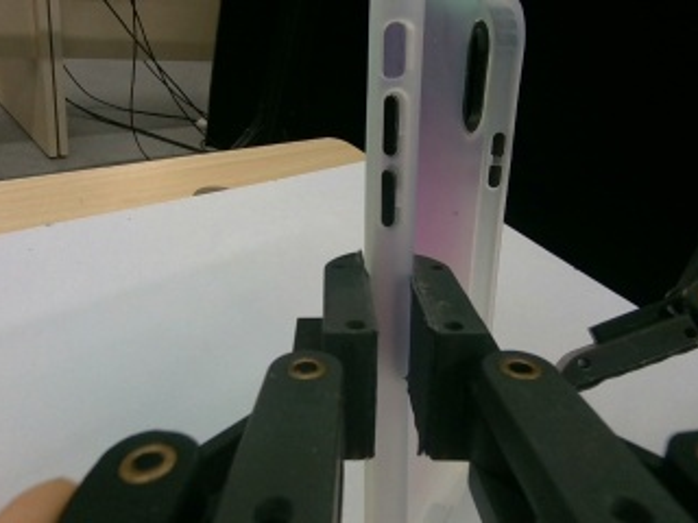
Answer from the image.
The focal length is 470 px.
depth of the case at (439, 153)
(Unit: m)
Approximately 0.130 metres
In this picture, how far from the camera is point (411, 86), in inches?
Approximately 3.4 inches
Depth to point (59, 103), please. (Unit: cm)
Approximately 139.8 centimetres
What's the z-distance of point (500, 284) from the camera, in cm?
Approximately 44.2 centimetres
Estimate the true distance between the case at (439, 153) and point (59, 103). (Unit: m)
Approximately 1.617 metres
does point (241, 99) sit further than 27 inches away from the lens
Yes
